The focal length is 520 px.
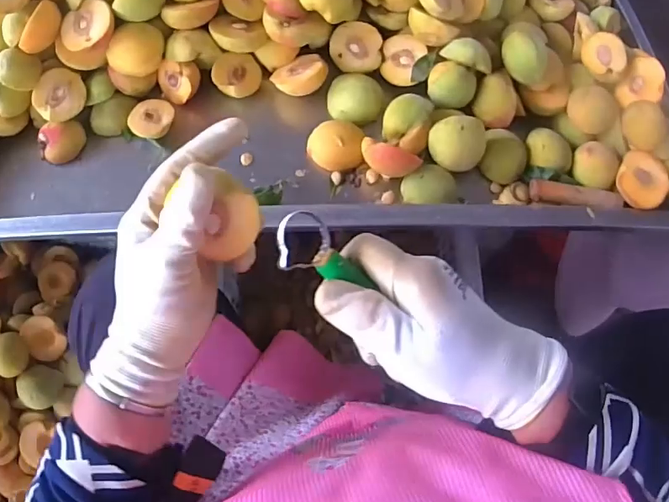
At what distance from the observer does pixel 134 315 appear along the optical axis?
0.976 feet

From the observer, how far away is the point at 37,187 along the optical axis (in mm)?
557

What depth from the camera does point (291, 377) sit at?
51.7 centimetres

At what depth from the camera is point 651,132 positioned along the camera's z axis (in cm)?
49.4

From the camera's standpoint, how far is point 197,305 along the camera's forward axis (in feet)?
1.052

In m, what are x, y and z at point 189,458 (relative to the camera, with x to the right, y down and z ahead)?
(-0.100, 0.150, 0.340)

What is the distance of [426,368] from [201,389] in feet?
0.824

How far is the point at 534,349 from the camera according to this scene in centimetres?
29.3

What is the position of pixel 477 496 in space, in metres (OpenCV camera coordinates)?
(0.084, 0.129, 0.251)

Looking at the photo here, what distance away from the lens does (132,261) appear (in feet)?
0.991

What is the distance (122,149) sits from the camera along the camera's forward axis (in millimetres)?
569

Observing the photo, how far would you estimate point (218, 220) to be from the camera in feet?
1.029

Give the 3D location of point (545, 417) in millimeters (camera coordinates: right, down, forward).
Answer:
(129, 93, 277)
